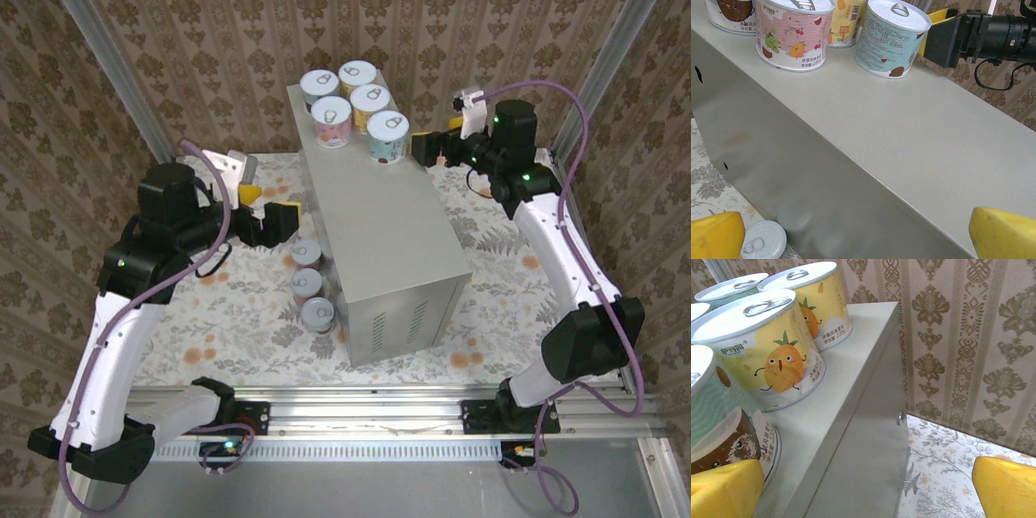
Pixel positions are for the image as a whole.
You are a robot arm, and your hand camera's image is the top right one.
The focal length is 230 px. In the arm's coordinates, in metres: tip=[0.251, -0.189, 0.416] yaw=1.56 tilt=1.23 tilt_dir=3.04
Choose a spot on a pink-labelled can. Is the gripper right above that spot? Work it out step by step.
Pink-labelled can: pixel (793, 35)
Where the gripper would land: (833, 257)
Gap right in the image ≈ -0.056 m
Gap up in the image ≈ 0.168 m
Image right, in the arm's axes = (cos(yaw), sin(yaw)) = (cos(1.56), sin(1.56)) = (0.011, 1.000)
Image up, in the arm's axes = (-sin(yaw), cos(yaw)) = (-1.000, 0.011)
Move = gap right × image right + gap up × image up = -0.056 × (0.011, 1.000) + 0.168 × (-1.000, 0.011) = (-0.169, -0.054) m
Goal = tip + move = (0.251, -0.189) + (-0.169, -0.054) = (0.082, -0.243) m
Length of the move = √((-0.169)² + (-0.054)²) = 0.177 m
Lined up (within 0.02 m)? 0.177 ≥ 0.02, so no
